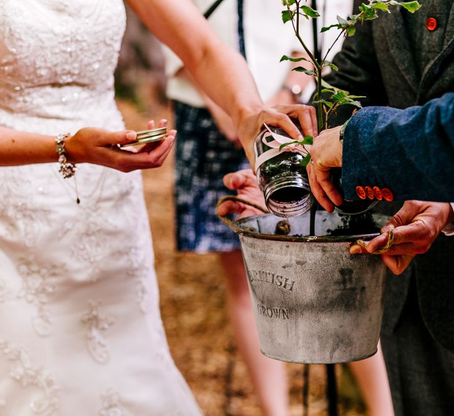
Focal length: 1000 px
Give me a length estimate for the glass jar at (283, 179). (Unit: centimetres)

about 13.9 centimetres

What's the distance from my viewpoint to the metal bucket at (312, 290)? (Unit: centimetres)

about 144.2 centimetres

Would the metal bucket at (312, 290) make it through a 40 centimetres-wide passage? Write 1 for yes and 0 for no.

1

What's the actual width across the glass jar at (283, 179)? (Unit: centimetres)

about 7.4 centimetres

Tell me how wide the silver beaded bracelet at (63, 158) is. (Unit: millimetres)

about 13 millimetres

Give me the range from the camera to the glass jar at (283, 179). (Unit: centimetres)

about 150.2 centimetres

